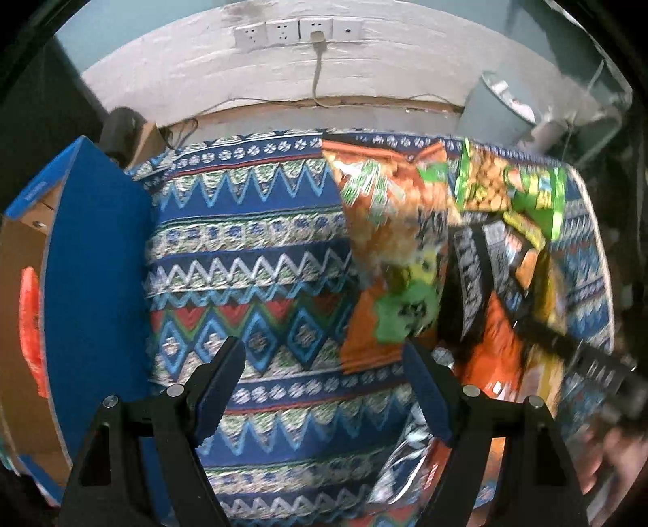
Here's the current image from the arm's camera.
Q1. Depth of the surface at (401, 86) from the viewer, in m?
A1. 0.628 meters

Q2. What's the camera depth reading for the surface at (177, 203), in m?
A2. 0.186 meters

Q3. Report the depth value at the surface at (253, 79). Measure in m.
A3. 0.561 meters

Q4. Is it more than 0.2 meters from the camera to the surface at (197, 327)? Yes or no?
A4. no

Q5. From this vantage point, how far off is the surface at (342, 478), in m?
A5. 0.154 meters

